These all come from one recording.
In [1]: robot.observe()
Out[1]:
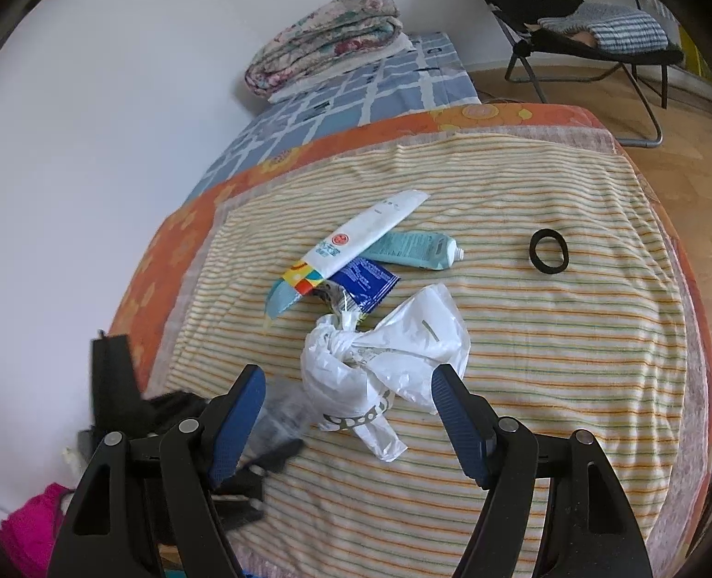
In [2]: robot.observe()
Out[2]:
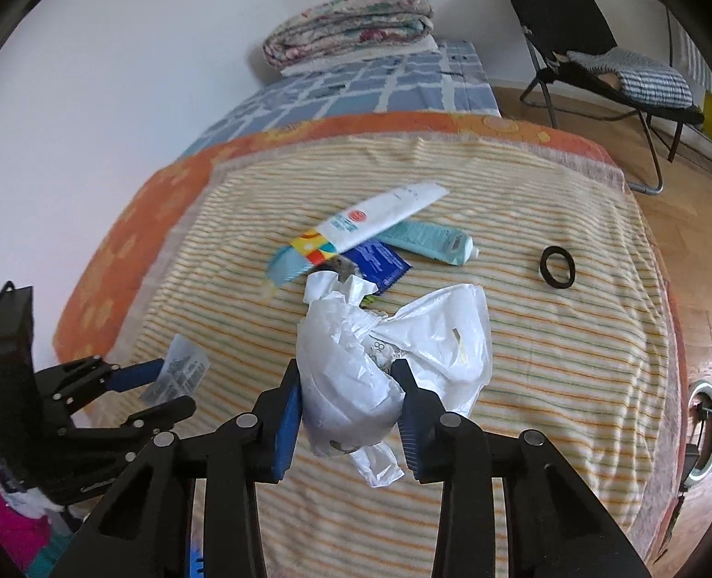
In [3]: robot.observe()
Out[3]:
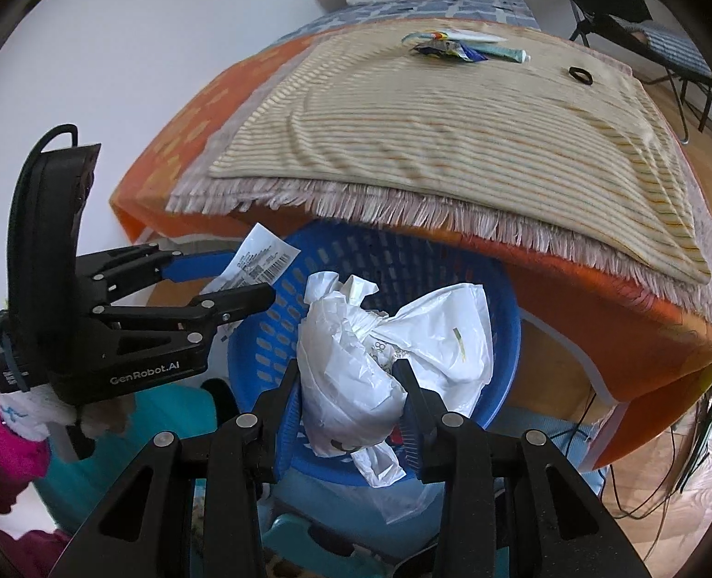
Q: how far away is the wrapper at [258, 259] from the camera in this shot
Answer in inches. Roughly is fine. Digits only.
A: 8
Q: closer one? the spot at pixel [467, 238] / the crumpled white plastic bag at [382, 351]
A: crumpled white plastic bag at [382, 351]
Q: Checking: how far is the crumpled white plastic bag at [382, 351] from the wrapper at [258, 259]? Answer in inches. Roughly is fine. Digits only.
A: 5
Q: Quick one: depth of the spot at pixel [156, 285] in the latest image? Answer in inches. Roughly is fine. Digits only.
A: 29
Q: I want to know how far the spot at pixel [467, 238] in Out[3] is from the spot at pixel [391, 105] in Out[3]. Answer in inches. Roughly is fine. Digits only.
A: 6
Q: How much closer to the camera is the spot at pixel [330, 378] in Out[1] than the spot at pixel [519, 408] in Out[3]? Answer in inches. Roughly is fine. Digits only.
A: 8
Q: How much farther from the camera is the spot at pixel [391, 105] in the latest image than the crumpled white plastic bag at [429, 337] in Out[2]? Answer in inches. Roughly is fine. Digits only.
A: 4
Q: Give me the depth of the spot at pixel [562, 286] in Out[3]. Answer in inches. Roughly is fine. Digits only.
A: 7
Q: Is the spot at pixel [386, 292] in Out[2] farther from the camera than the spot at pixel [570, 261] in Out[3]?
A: Yes.
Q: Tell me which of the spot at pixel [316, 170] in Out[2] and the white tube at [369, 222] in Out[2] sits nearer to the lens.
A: white tube at [369, 222] in Out[2]
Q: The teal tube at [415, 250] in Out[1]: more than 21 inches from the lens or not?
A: No.
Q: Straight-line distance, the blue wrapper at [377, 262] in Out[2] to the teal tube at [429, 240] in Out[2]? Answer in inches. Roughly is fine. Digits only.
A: 2
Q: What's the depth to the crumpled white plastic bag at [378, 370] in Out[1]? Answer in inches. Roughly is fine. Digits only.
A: 6
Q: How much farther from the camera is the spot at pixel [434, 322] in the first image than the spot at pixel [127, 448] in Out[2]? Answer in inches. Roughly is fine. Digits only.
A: 3
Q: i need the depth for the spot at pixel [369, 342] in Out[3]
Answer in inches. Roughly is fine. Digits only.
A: 5
